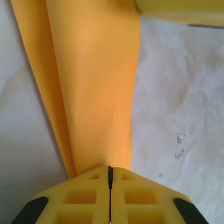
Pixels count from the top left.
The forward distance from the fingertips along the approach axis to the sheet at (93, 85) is 1.5 centimeters.
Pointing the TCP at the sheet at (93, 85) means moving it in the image up.
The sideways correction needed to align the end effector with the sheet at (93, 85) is 0.8 centimeters to the left.
